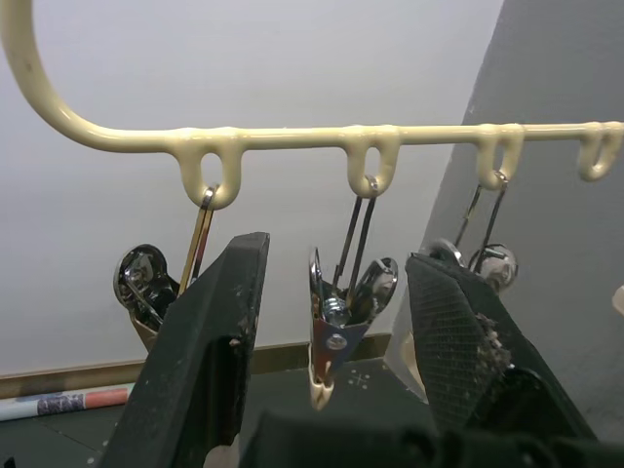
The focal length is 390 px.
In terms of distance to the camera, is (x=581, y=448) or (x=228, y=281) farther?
(x=228, y=281)

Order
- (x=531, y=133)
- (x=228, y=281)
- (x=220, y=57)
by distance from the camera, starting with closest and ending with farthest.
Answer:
1. (x=228, y=281)
2. (x=531, y=133)
3. (x=220, y=57)

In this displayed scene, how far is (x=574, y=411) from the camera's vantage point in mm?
61

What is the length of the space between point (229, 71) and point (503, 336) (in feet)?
2.044

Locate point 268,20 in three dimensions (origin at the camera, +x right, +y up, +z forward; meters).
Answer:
(-0.068, 0.328, 0.584)

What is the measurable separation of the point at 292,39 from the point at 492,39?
0.386m

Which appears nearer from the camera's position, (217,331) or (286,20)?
(217,331)

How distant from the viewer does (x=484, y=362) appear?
0.065m

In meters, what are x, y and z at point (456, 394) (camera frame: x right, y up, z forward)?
(0.027, -0.030, 0.072)

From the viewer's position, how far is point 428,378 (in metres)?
0.083

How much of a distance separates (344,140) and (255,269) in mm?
77

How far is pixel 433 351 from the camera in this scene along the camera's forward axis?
83 mm

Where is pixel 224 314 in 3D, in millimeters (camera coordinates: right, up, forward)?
(-15, -14, 67)

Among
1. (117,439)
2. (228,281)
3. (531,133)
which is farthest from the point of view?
(531,133)

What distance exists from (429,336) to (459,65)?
0.774 meters

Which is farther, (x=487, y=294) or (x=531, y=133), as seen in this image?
(x=531, y=133)

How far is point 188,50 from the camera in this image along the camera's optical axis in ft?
1.877

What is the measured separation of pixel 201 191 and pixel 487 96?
2.443ft

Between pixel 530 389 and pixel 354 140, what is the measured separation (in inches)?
3.56

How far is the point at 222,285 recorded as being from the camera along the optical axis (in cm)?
7.3

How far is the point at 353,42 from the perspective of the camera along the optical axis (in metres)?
0.637

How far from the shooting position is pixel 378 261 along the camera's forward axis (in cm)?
16.4

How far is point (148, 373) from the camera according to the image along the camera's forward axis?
0.060 m
